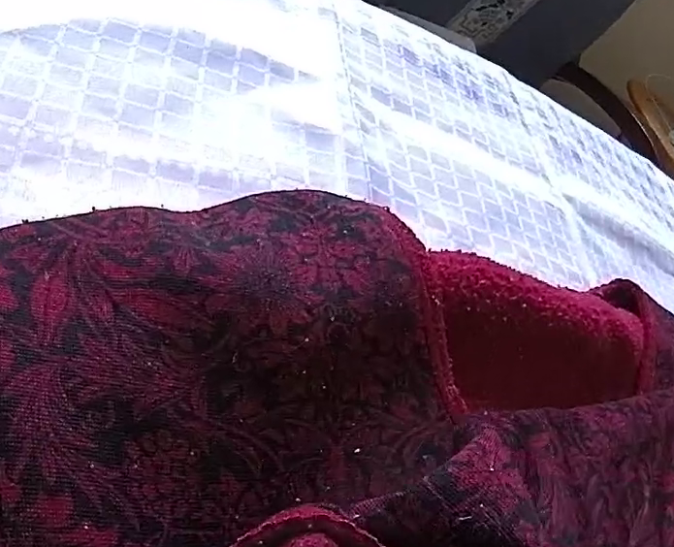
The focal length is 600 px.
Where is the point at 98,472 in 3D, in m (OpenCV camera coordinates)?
(-0.046, 0.036, 0.103)

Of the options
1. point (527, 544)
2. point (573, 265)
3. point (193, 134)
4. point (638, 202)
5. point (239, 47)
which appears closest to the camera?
point (527, 544)

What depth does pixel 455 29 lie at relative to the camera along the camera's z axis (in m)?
1.159

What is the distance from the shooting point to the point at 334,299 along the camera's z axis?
0.498 feet

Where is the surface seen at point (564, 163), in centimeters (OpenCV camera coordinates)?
(14.6, -7.8, 37.0)

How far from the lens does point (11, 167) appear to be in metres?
0.150

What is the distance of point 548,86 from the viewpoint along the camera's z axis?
132.7 centimetres

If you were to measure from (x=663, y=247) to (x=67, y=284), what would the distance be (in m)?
0.420

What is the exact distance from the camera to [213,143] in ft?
0.648

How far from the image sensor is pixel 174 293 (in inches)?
5.12

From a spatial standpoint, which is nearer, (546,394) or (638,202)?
(546,394)

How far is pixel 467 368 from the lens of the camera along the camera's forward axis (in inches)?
7.39

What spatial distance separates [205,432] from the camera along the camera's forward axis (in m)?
0.121

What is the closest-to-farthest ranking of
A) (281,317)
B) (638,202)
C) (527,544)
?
1. (527,544)
2. (281,317)
3. (638,202)

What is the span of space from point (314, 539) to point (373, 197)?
14.9 centimetres

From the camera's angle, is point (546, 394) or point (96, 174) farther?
point (546, 394)

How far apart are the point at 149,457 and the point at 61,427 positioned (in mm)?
19

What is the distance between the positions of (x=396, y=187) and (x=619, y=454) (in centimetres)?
13.4

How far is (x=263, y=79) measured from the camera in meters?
0.233

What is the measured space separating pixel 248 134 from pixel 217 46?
0.052 m

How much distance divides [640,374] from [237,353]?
0.207 m

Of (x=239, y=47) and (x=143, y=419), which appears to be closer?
(x=143, y=419)

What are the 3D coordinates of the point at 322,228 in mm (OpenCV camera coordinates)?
(-4, -13, 165)
